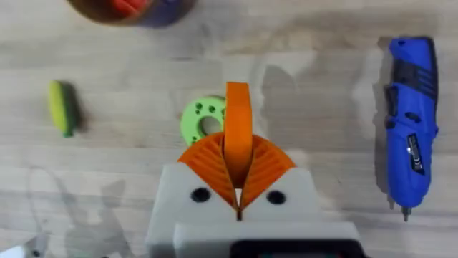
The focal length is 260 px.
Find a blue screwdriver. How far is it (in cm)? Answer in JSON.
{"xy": [412, 90], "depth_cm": 29.8}
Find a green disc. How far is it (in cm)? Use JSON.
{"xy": [207, 107], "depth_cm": 37.3}
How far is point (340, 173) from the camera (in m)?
0.373
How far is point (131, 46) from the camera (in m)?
0.399
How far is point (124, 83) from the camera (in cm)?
41.6
